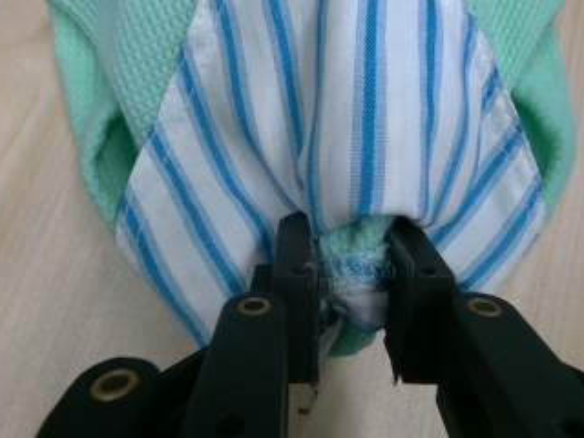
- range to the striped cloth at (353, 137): 7.8 cm.
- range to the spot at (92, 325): 11.4 cm.
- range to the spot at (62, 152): 12.4 cm.
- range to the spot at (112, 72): 10.4 cm.
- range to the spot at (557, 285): 13.0 cm.
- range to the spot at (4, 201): 12.0 cm.
